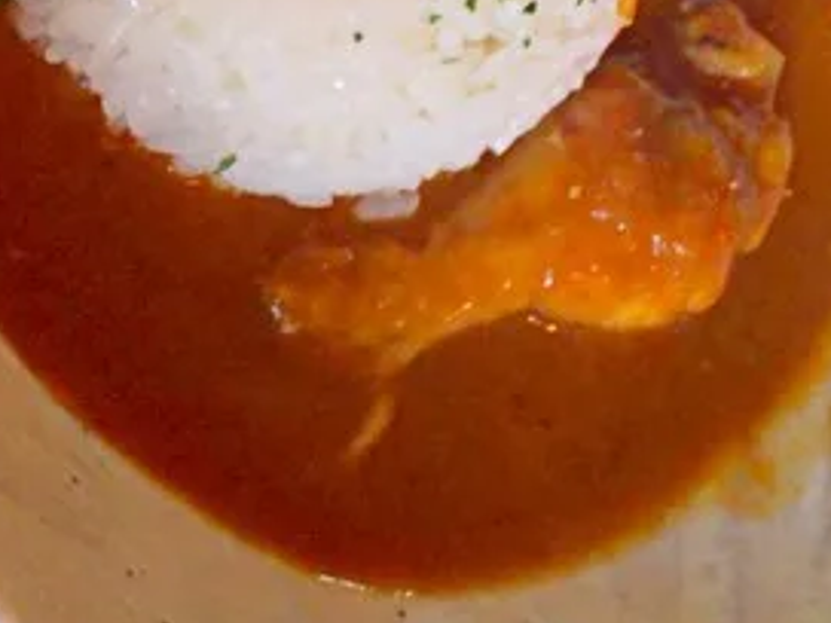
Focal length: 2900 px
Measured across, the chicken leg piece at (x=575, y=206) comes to 3.3 cm.
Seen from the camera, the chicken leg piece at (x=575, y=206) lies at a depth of 42.1 cm.
